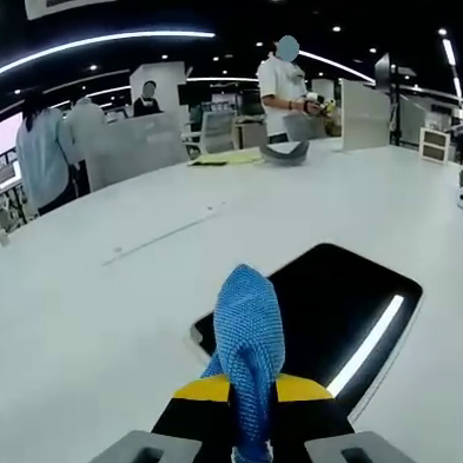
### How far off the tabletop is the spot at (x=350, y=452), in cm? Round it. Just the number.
11

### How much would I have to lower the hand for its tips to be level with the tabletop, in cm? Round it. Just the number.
7

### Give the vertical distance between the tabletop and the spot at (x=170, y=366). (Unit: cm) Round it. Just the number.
0

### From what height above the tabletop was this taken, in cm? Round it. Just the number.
18

